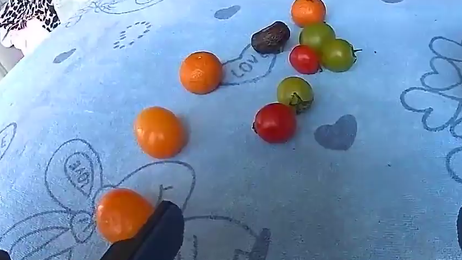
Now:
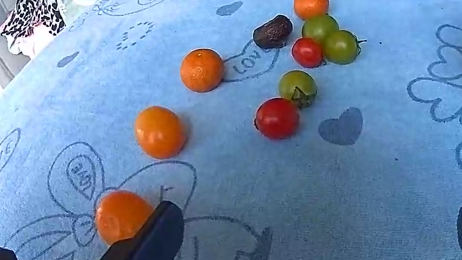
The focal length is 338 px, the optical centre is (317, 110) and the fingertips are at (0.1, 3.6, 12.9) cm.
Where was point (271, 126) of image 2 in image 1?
[269, 130]
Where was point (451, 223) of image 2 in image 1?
[441, 226]
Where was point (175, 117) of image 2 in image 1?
[174, 118]
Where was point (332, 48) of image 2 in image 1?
[328, 56]
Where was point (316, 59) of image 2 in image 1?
[312, 66]
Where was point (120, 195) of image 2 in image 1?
[119, 193]
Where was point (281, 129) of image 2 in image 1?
[279, 133]
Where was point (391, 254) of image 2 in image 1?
[383, 255]
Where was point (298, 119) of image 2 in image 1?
[295, 124]
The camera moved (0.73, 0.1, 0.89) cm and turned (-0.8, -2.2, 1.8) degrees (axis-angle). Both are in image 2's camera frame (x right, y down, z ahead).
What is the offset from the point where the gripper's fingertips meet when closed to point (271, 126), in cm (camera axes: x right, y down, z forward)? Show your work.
In image 1: (269, 130)
Lens distortion: small
With the camera's turn undone = (269, 130) rotated by (0.8, 2.2, -1.8) degrees = (283, 126)
Shift in x = 283 - 271 = 12 px
Pixels from centre = 283 - 317 = -34 px
Depth = (focal length * move right - pixels from centre * move ahead) / shift = (338 * 0.73 - (-34) * 0.89) / 12 = (246.74 - (-30.26)) / 12 = 277 / 12 = 23.1 cm
Right of the camera = (x - centre x) * depth / focal length = (271 - 317) * 23.1 / 338 = -3.1 cm
Down from the camera = (y - centre y) * depth / focal length = (126 - 110) * 23.1 / 338 = 1.1 cm
From the fingertips = (right, down, depth) - fingertips = (-3.1, 1.1, 23.1) - (0.1, 3.6, 12.9) = (-3.2, -2.5, 10.2) cm
Would the fingertips close on that exact spot? no
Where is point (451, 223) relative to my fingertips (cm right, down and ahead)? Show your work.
In image 1: (441, 226)
Lens distortion: too large to triangulate
Estimated depth: about 17.4 cm
Right of the camera: about 7.7 cm
Down from the camera: about 6.5 cm
From the fingertips = (right, down, depth) - fingertips = (7.7, 6.5, 17.4) - (0.1, 3.6, 12.9) = (7.6, 2.9, 4.5) cm
Would the fingertips close on that exact spot? no
